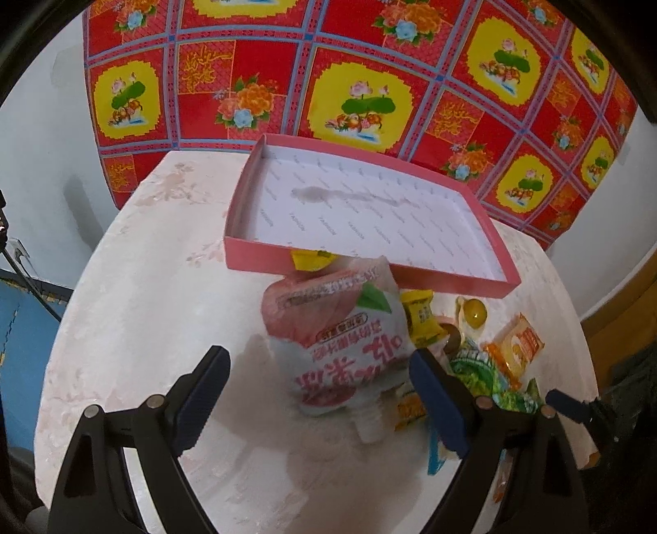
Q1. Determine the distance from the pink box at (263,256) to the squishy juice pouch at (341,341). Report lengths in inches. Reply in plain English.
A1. Straight-line distance, the pink box at (263,256) to the squishy juice pouch at (341,341): 3.1 in.

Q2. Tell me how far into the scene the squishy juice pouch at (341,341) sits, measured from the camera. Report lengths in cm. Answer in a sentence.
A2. Relative to the camera, the squishy juice pouch at (341,341) sits at a depth of 11.8 cm.

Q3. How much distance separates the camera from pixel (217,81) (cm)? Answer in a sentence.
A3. The depth of pixel (217,81) is 19.2 cm.

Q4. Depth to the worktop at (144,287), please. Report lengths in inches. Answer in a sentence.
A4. The z-distance from the camera to the worktop at (144,287) is 5.8 in.

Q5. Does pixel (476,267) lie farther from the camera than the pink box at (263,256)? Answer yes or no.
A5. yes

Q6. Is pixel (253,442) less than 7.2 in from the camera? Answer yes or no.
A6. yes

